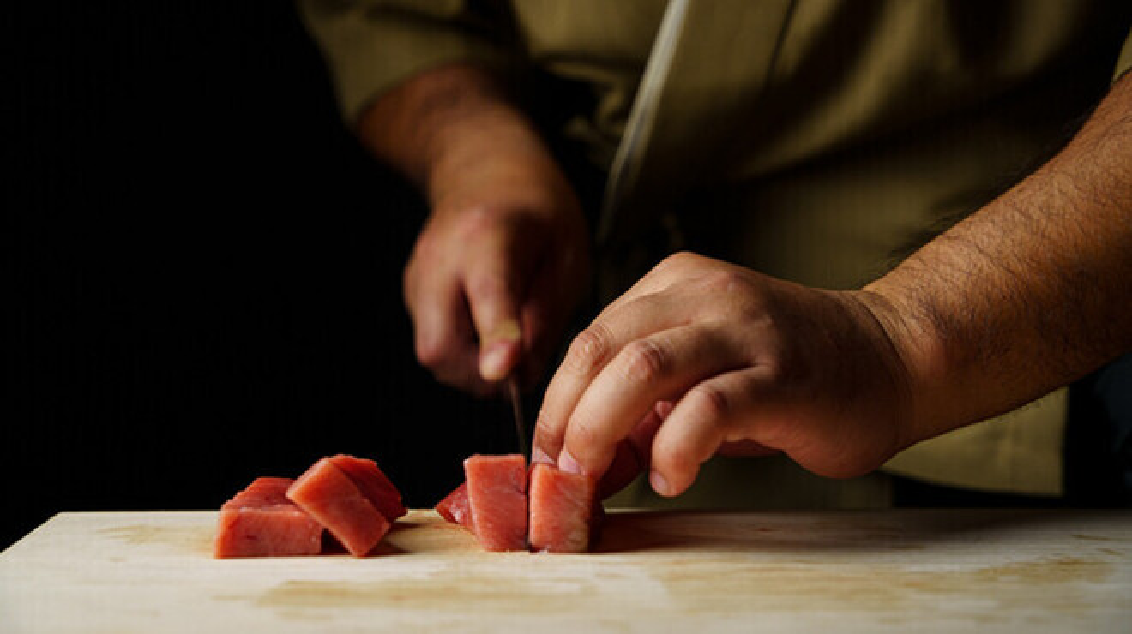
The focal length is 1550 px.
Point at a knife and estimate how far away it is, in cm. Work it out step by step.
Position in the image: (518, 415)
Opposite edges: (511, 376), (525, 456)
Span in the image = √((525 − 511)² + (456 − 376)²) = 81 px
Actual span ≈ 3.3 cm
Distance = focal length × actual span ÷ span in the image = 1550 × 3.3 ÷ 81 = 63.1 cm
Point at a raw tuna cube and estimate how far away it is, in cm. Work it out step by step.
Position in the image: (264, 523)
Opposite edges: (218, 521), (321, 526)
Span in the image = √((321 − 218)² + (526 − 521)²) = 103 px
Actual span ≈ 3.5 cm
Distance = focal length × actual span ÷ span in the image = 1550 × 3.5 ÷ 103 = 52.7 cm
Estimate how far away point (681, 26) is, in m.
0.675
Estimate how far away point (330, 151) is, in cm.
87.9
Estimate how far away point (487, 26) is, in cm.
82.4
